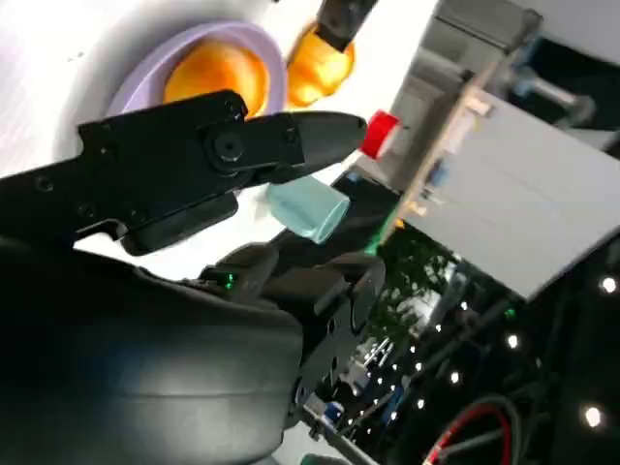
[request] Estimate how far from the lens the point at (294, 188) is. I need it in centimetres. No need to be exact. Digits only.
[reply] 55
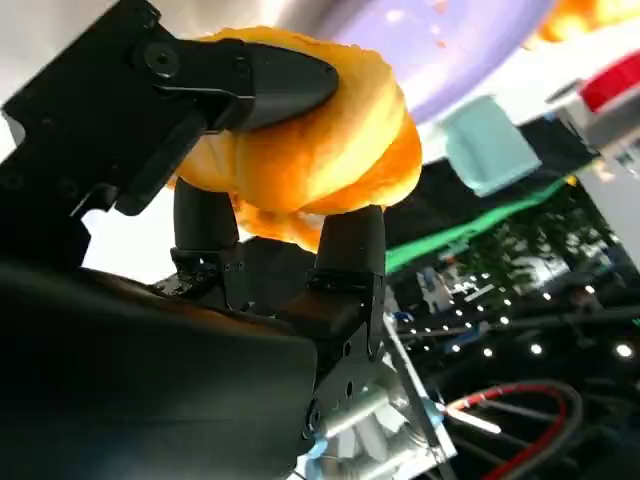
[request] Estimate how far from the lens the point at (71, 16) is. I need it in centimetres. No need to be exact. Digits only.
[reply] 14
